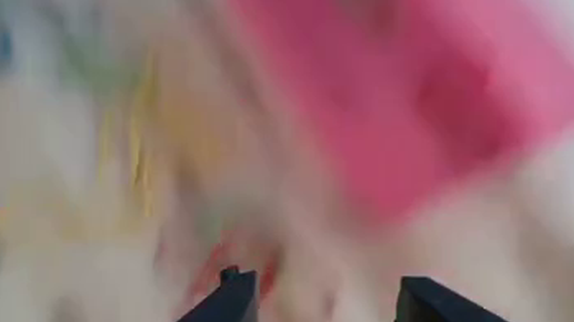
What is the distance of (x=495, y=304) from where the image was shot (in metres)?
0.352

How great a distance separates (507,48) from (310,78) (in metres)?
0.173

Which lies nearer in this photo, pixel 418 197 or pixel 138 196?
pixel 138 196

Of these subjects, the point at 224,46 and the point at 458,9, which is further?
the point at 458,9

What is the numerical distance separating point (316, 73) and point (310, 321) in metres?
0.187

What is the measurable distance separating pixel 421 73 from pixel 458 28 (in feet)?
0.194

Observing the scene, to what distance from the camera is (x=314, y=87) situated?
407mm

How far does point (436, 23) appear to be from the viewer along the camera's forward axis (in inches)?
17.77

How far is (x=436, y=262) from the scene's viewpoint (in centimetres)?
36.0

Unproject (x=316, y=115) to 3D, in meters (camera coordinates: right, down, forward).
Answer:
(0.022, -0.033, 0.397)

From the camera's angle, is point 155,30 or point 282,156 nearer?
point 282,156

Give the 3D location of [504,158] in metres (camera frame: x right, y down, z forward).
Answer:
(0.163, -0.001, 0.404)

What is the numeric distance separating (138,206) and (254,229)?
77mm

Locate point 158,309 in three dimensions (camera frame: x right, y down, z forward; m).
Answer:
(-0.078, 0.091, 0.320)

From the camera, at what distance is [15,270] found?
319mm

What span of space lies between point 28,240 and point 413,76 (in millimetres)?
301

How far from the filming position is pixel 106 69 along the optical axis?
388 millimetres

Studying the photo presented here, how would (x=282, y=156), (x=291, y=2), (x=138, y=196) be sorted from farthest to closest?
(x=291, y=2), (x=282, y=156), (x=138, y=196)

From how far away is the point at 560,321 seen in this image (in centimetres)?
35.4

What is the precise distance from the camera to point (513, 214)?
0.385 meters

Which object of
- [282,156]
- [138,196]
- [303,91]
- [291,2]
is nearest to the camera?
[138,196]

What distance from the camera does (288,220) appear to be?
0.358 meters

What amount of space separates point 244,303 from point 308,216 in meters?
0.274
